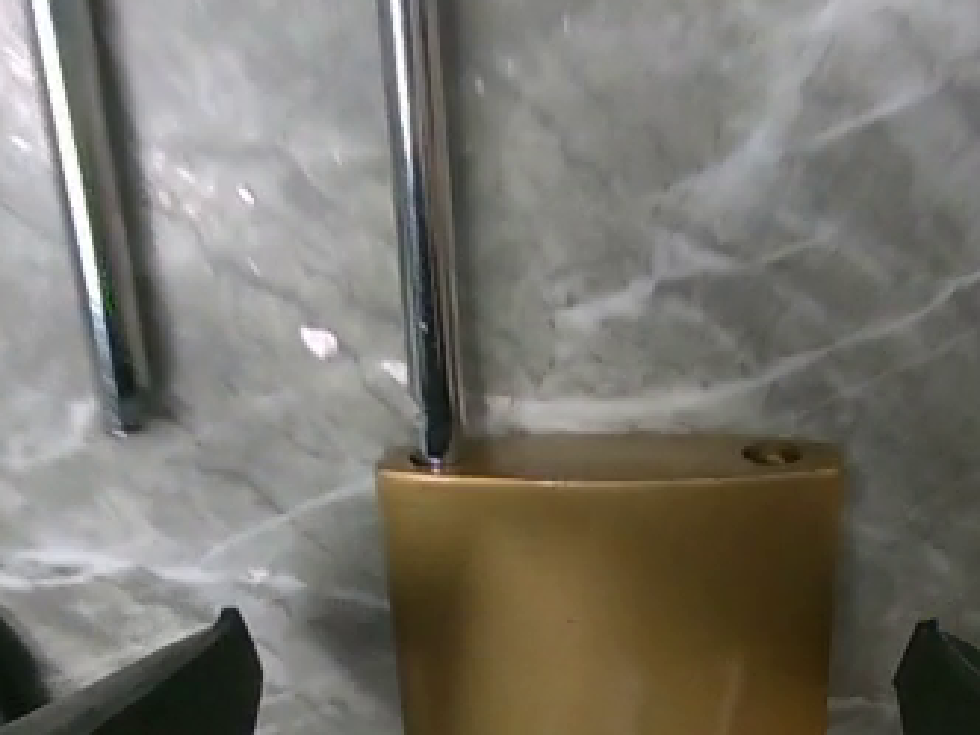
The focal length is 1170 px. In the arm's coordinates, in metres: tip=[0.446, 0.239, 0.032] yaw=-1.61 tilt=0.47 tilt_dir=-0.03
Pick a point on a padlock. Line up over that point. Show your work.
Padlock: pixel (606, 597)
Going straight down, the gripper lands at: (570, 654)
Offset right in the image ~ 0.005 m
Offset up in the image ~ 0.008 m
Image right, in the arm's axes = (cos(yaw), sin(yaw)) = (cos(-1.61), sin(-1.61)) = (-0.039, -0.999)
Image up, in the arm's axes = (-sin(yaw), cos(yaw)) = (0.999, -0.039)
Move = offset right * image right + offset up * image up = 0.005 * (-0.039, -0.999) + 0.008 * (0.999, -0.039) = (0.008, -0.005) m
Goal = tip + move = (0.446, 0.239) + (0.008, -0.005) = (0.454, 0.234) m
Distance to move = sqrt(0.008**2 + (-0.005)**2) = 0.009 m
Lined up before the move (within 0.02 m)? 0.009 < 0.02, so yes
